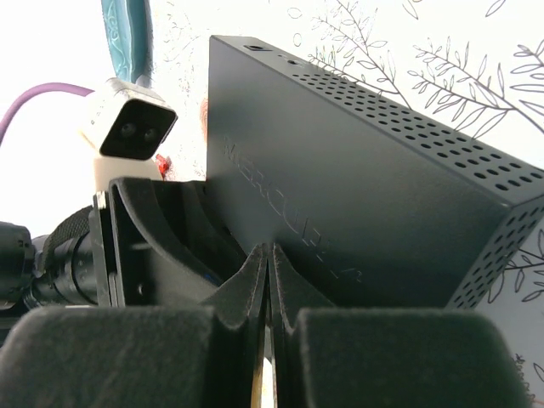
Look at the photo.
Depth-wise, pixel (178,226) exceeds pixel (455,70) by 11cm.
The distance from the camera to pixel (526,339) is 9cm.
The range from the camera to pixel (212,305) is 8cm.
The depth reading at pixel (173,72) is 32cm.
